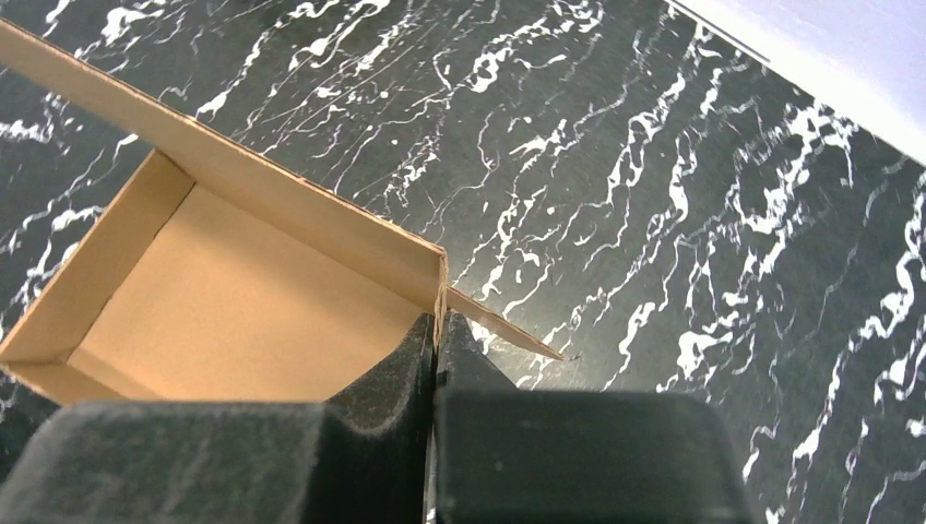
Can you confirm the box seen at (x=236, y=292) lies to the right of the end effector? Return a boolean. false
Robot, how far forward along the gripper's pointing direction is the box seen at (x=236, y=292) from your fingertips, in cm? The box seen at (x=236, y=292): 15.8 centimetres.
